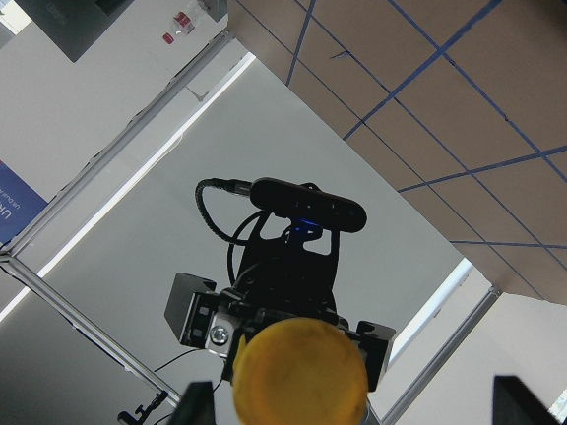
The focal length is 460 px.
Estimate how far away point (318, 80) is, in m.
1.19
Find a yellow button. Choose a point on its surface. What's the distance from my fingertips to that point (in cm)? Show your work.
Where the fingertips would meet: at (350, 389), depth: about 16.0 cm
Yellow button: at (300, 377), depth: about 11.8 cm
Ahead = object depth - fingertip depth = 11.8 - 16.0 = -4.2 cm
Right of the fingertips: about -1.6 cm
Down from the fingertips: about -1.8 cm
Distance = sqrt(ahead^2 + right^2 + down^2) = sqrt((-4.2)^2 + (-1.6)^2 + (-1.8)^2) = 4.8 cm
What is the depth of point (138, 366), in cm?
132.6
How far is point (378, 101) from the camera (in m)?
1.04
